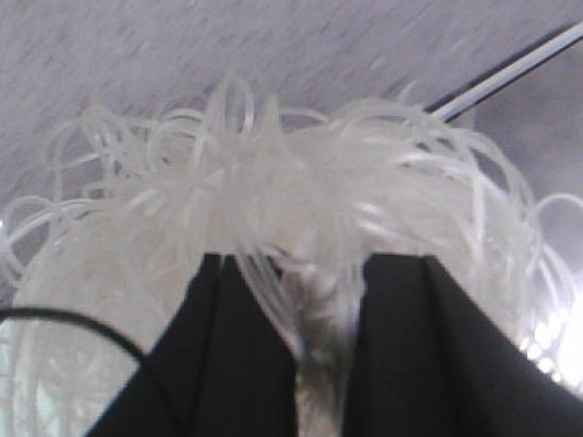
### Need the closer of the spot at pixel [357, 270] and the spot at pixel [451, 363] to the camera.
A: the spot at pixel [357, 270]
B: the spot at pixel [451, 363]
B

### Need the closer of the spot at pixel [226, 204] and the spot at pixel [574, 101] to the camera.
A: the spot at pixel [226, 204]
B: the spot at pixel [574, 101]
A

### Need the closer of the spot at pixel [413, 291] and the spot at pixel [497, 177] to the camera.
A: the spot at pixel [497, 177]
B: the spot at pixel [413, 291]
B

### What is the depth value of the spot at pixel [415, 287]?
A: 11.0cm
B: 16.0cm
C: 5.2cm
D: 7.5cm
A

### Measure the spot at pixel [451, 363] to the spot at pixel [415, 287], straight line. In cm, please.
2.2cm

